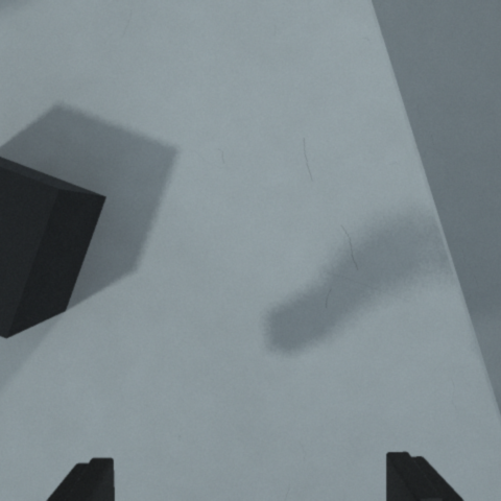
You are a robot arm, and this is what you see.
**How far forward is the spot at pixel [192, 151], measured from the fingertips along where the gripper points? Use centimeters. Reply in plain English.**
7.8 cm in the pointing direction.

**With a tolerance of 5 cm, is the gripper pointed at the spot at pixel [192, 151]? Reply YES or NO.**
NO

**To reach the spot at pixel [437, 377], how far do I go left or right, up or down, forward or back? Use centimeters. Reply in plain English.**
7.7 cm right, 0.6 cm up and 7.5 cm forward to get there.

